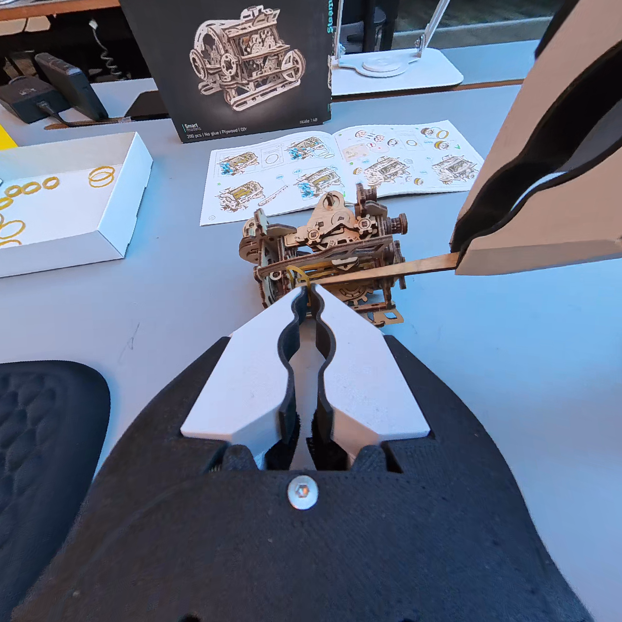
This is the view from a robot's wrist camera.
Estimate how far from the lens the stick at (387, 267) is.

roughly 13.6 cm

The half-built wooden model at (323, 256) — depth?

roughly 14.3 cm

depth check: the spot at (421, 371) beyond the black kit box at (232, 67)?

no

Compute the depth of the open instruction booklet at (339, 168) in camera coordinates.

roughly 28.7 cm

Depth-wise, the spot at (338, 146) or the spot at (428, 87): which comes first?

the spot at (338, 146)

